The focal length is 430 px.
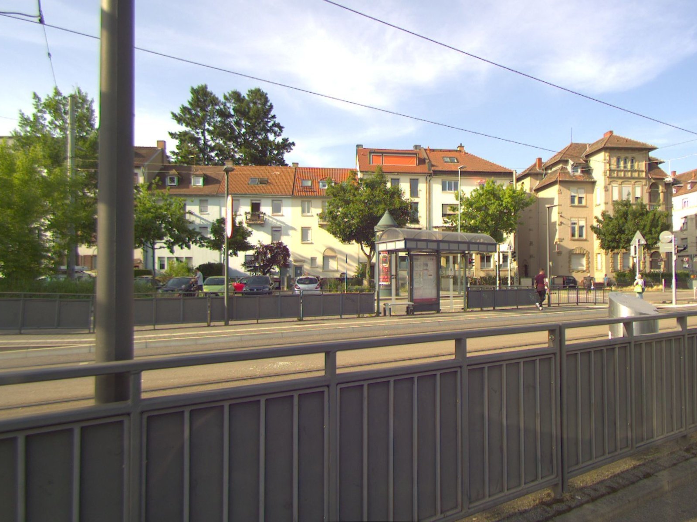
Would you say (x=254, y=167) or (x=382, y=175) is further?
(x=254, y=167)

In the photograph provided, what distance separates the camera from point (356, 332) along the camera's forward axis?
11.2 metres

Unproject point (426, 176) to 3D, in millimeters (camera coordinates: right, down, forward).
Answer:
(9080, -9394, 49312)

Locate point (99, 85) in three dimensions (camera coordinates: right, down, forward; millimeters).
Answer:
(-772, -525, 1390)

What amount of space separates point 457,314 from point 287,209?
37.0m

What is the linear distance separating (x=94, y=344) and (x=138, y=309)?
305 centimetres

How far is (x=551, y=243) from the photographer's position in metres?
50.9

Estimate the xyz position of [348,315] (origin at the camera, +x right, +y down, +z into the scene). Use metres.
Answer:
(0.02, 1.73, 14.21)

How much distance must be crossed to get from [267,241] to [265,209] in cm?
773

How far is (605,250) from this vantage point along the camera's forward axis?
158 ft

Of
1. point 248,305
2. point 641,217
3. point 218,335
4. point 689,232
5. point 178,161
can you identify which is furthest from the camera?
point 689,232

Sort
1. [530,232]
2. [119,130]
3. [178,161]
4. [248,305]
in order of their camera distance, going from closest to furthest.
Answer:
[119,130] < [248,305] < [530,232] < [178,161]

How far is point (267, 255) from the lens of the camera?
41.7m

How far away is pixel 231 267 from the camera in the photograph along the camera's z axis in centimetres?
4821

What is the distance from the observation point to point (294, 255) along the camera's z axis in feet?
159

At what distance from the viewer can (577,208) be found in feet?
164

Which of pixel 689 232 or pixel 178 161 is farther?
pixel 689 232

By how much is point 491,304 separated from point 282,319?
9.46m

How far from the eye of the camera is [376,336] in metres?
10.4

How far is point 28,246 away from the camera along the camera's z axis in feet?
66.4

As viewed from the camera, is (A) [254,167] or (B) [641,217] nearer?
(B) [641,217]

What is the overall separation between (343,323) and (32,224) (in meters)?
19.1

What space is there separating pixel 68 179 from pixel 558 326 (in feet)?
75.9
